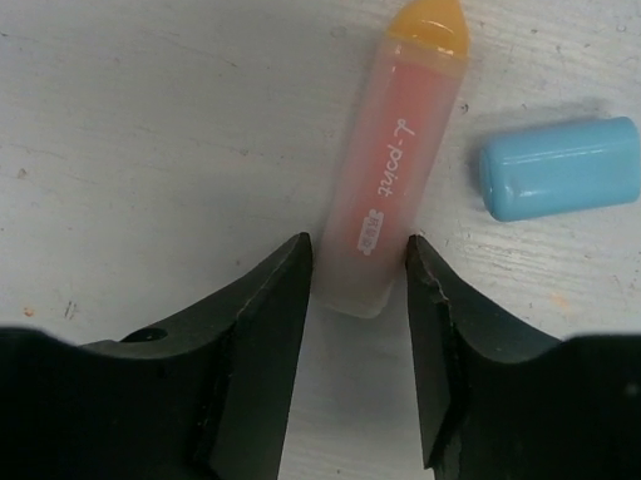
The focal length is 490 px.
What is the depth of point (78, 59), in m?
0.137
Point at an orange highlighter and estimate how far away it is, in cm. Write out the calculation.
Pixel: (422, 58)
Edges: (359, 114), (441, 141)
Apparent size = √((441 − 359)² + (141 − 114)²) = 86 px
Actual size ≈ 2.3 cm
Distance = focal length × actual size ÷ apparent size = 490 × 2.3 ÷ 86 = 13.1 cm
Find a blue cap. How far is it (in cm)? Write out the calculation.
Pixel: (575, 167)
Edges: (480, 181), (640, 156)
Apparent size = √((640 − 480)² + (181 − 156)²) = 162 px
Actual size ≈ 4.1 cm
Distance = focal length × actual size ÷ apparent size = 490 × 4.1 ÷ 162 = 12.4 cm
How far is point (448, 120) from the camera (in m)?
0.140
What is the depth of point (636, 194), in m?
0.128
